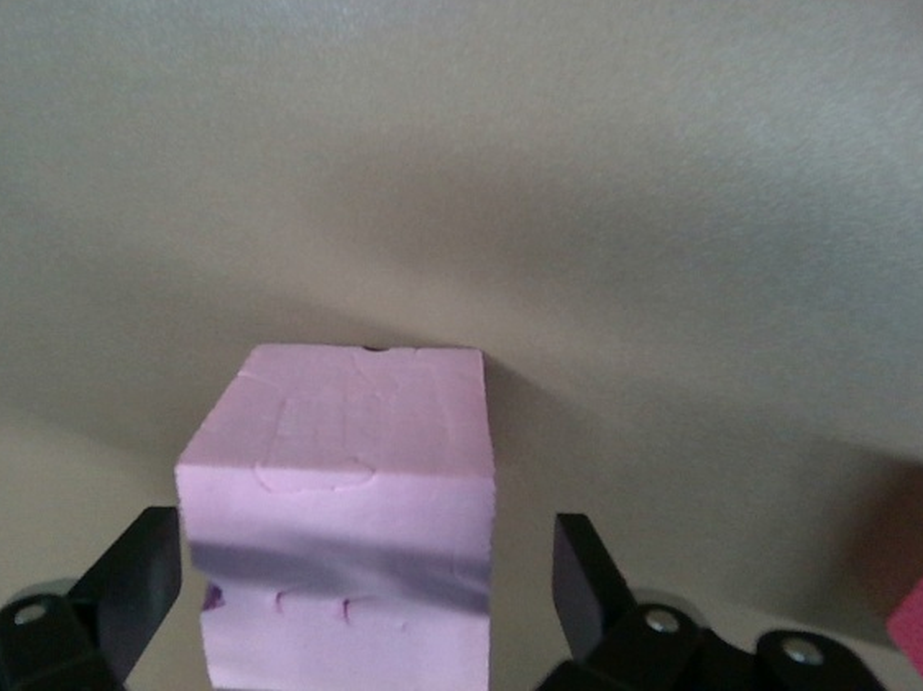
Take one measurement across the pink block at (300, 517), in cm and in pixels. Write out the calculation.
Actual size ≈ 6.1 cm
Edges: (181, 517), (493, 517)
Size in pixels = 493 - 181 = 312 px
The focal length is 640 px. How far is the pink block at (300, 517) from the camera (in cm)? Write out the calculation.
Distance from the camera = focal length * actual size / size in pixels = 640 * 6.1 / 312 = 12.5 cm
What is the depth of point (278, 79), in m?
0.15
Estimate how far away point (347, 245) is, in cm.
16.6
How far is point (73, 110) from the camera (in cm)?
15.9
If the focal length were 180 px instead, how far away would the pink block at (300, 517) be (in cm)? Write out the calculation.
Distance from the camera = focal length * actual size / size in pixels = 180 * 6.1 / 312 = 3.5 cm
